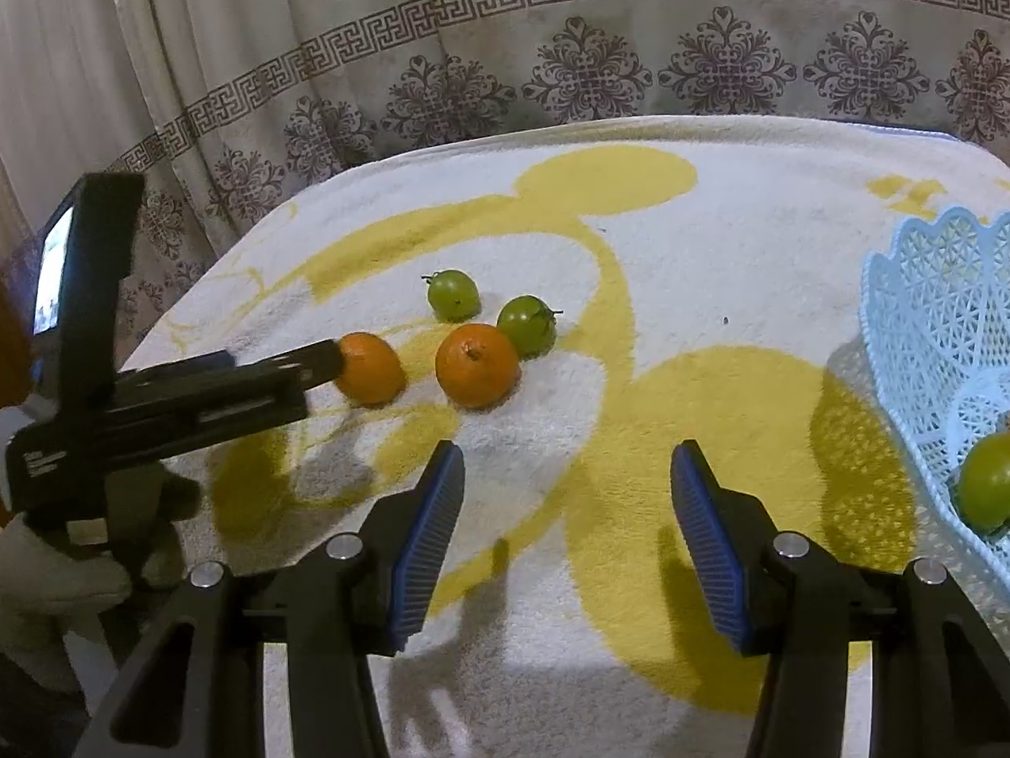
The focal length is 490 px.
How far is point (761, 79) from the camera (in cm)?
43.7
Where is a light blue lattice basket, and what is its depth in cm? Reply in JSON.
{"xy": [963, 295], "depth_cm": 17.5}
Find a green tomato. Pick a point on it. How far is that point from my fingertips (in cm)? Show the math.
Where the fingertips would meet: pixel (568, 465), depth ≈ 12.9 cm
Green tomato: pixel (451, 291), depth ≈ 27.3 cm
Forward = object depth - fingertip depth = 27.3 - 12.9 = 14.4 cm
Right of the fingertips ≈ -6.5 cm
Down from the fingertips ≈ -5.8 cm
Total distance = √(forward² + right² + down²) = √(14.4² + (-6.5)² + (-5.8)²) = 16.8 cm
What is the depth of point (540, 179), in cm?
39.4
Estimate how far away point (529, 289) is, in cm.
28.9
